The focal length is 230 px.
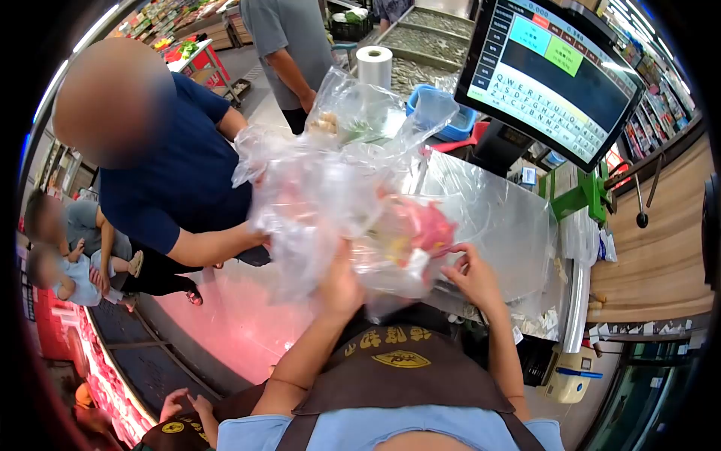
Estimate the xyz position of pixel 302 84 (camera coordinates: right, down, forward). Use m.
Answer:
(-0.264, -0.595, 0.767)

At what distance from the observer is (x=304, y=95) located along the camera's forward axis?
2.659 ft

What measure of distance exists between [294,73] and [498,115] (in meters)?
0.739

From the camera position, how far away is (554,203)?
518mm

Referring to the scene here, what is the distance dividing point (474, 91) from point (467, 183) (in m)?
0.226

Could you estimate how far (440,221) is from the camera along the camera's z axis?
0.381 metres

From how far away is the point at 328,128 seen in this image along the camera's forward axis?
60.6cm

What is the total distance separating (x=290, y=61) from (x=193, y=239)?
69.8 centimetres

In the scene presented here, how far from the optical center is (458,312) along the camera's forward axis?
569mm

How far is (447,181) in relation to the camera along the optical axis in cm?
49.4

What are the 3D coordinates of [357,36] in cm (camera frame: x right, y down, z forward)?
(-12.5, -218.0, 188.0)

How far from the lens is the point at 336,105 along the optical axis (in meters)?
0.486

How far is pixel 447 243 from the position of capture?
1.249 feet

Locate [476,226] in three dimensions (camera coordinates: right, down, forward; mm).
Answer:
(236, -12, 465)

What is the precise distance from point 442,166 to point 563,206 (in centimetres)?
42.0

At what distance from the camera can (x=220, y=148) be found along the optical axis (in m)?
0.441
